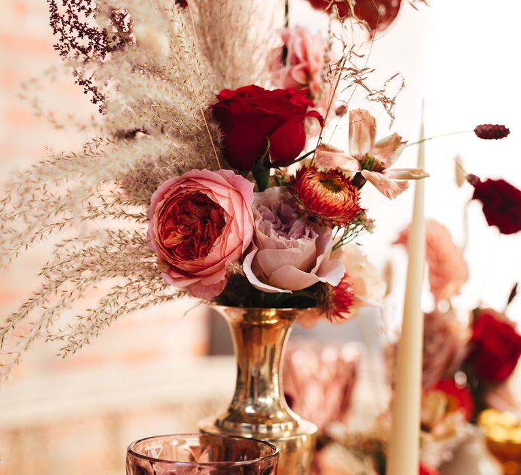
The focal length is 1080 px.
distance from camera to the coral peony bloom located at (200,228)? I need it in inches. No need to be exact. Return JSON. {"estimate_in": 26}
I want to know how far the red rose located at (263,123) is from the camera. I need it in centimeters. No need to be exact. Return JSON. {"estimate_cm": 69}
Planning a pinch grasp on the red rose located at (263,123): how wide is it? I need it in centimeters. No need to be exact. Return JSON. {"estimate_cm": 6}
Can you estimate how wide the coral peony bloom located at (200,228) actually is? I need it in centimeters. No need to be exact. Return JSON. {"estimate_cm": 7}
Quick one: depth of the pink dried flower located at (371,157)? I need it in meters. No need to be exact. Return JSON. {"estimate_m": 0.71}
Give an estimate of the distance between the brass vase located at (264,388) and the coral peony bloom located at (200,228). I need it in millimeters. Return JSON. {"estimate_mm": 140}
